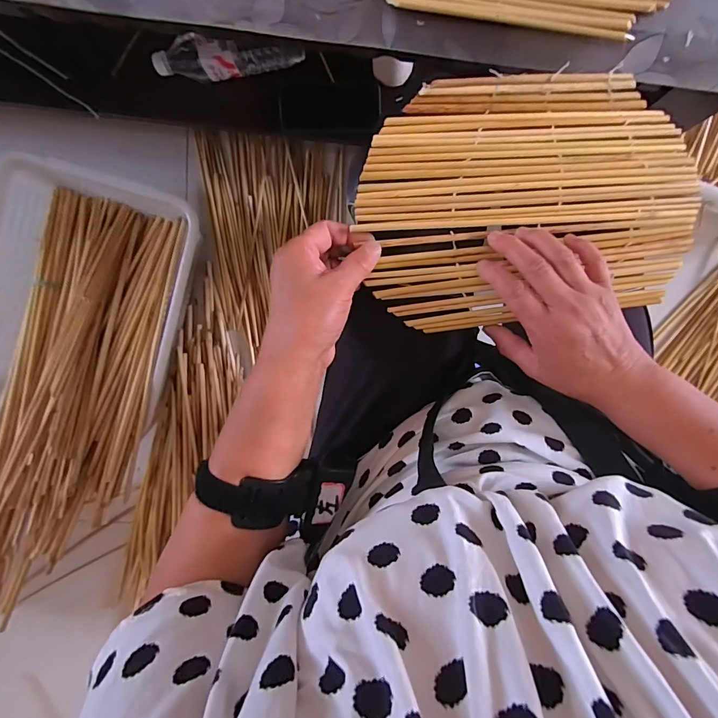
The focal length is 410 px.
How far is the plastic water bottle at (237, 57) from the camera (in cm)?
62.7
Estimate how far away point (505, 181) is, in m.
0.323
